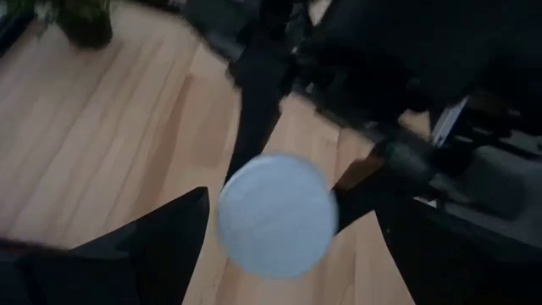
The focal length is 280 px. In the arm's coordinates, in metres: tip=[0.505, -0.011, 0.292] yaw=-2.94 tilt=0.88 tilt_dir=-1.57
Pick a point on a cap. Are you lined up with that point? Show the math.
Cap: at (275, 215)
Going straight down, the gripper lands at: (297, 202)
Error right in the image ≈ -0.012 m
Error up in the image ≈ -0.008 m
Image right, in the arm's axes = (cos(yaw), sin(yaw)) = (cos(-2.94), sin(-2.94)) = (-0.980, -0.200)
Image up, in the arm's axes = (-sin(yaw), cos(yaw)) = (0.200, -0.980)
Move = error right × image right + error up × image up = -0.012 × (-0.980, -0.200) + (-0.008) × (0.200, -0.980) = (0.010, 0.010) m
New position = tip + move = (0.505, -0.011) + (0.010, 0.010) = (0.515, -0.001) m
Length of the move = √(0.010² + 0.010²) = 0.014 m
Lined up (within 0.02 m)? 0.014 < 0.02, so yes
